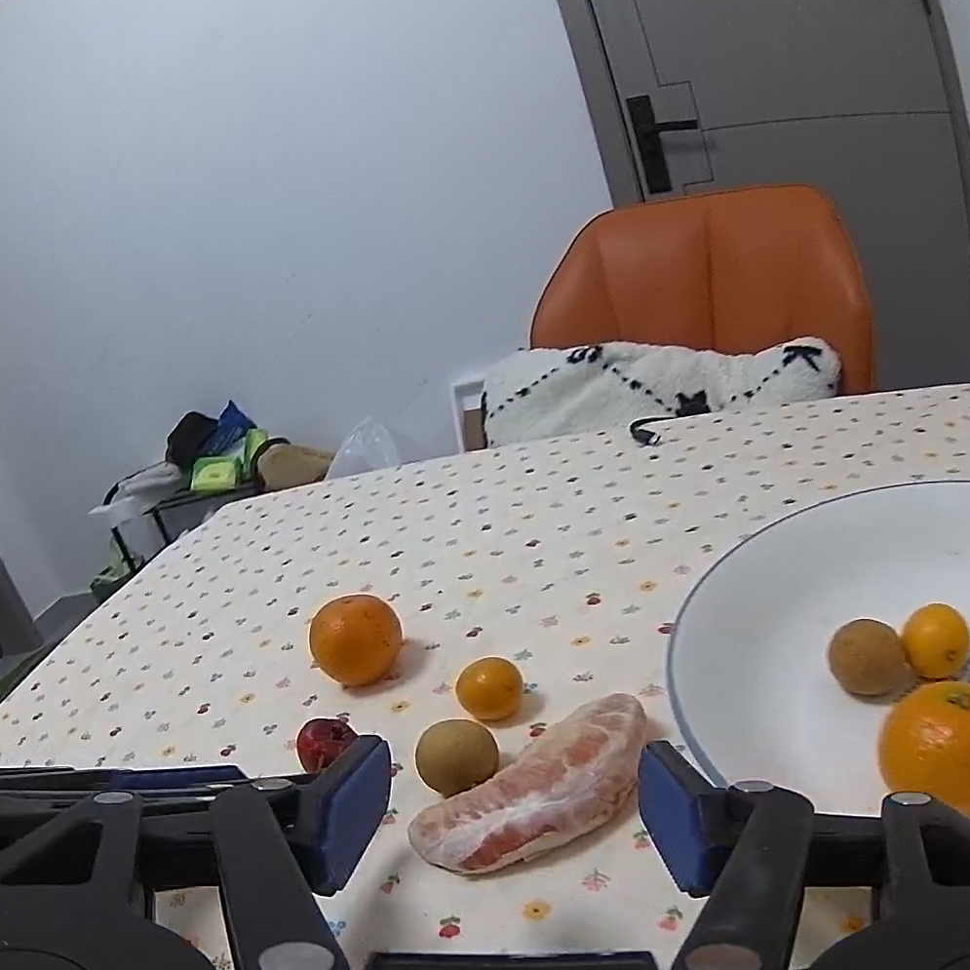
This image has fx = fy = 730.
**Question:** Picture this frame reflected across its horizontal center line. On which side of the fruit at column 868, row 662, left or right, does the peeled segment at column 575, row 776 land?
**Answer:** left

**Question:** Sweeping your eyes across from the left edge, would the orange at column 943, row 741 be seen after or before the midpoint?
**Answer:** after

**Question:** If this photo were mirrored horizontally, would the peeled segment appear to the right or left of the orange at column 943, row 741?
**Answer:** right

